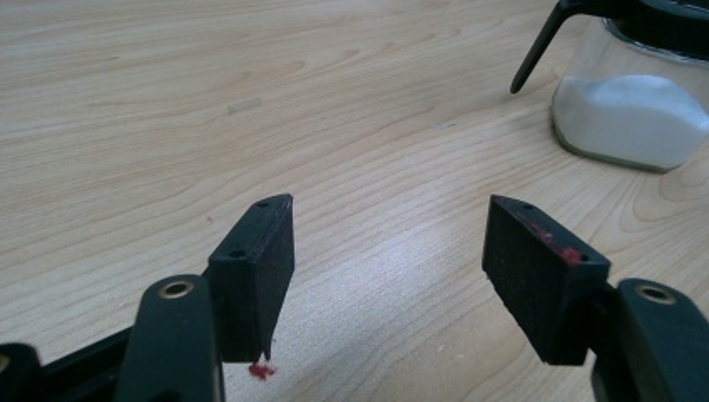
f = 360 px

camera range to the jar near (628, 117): 195mm.
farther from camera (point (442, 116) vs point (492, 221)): Point (442, 116).
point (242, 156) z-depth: 195mm.
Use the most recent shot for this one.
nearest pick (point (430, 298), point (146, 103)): Point (430, 298).
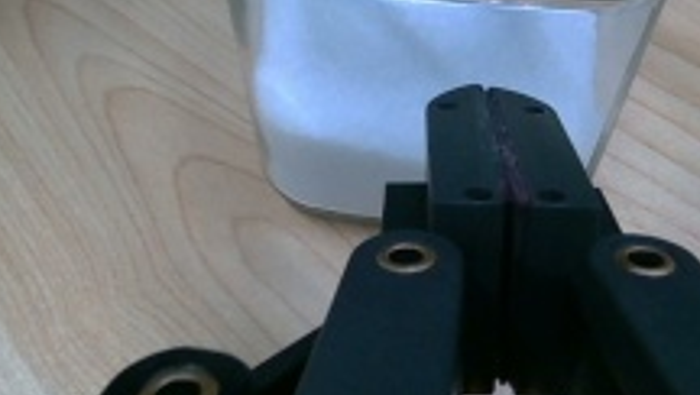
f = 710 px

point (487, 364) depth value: 83mm.
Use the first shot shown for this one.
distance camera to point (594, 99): 200mm.
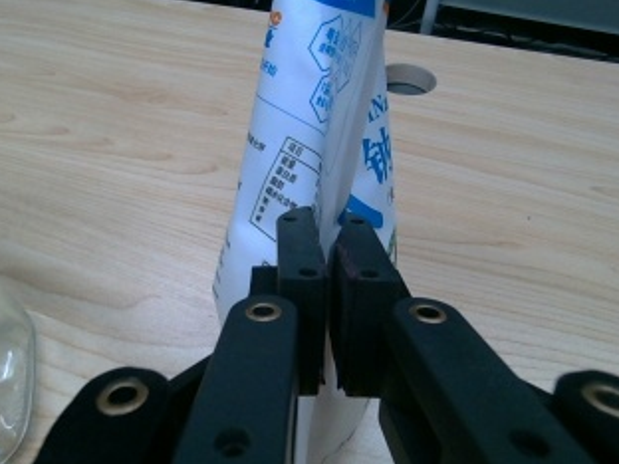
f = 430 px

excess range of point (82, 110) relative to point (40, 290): 104mm.
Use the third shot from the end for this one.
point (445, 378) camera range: 124mm.
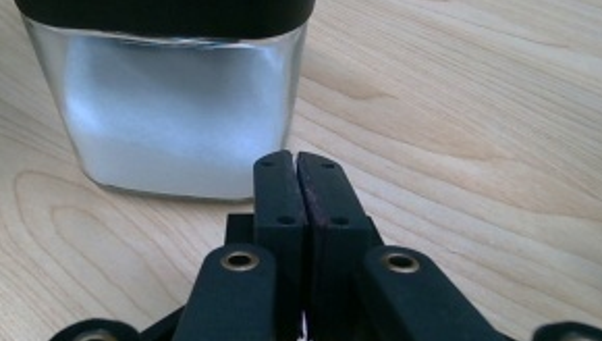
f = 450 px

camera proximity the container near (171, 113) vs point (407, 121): The container near (171, 113).
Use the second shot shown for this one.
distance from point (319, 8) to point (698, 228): 100mm.
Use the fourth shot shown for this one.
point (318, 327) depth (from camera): 81mm.
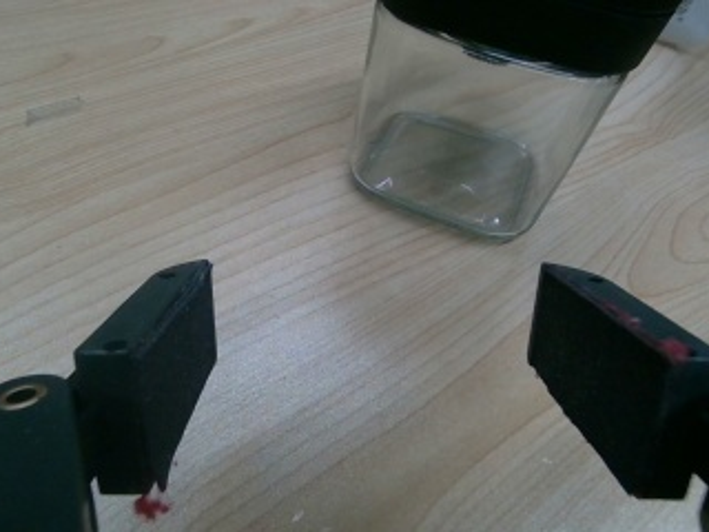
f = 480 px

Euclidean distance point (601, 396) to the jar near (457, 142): 93mm.
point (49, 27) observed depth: 223mm.
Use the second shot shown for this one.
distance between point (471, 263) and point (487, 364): 13mm.
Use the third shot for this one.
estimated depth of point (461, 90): 334mm.
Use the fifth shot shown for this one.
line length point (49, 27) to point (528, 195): 232mm.
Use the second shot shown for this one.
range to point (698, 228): 148mm.
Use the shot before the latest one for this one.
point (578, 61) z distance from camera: 233mm.
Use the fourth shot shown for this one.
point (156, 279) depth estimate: 131mm.
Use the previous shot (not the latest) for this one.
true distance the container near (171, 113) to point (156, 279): 50mm.
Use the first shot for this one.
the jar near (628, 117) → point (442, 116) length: 101mm.
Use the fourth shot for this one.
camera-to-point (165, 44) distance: 99mm.
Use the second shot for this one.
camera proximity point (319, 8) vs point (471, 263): Point (471, 263).
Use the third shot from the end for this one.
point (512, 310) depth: 206mm.
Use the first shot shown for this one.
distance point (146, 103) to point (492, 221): 216mm.
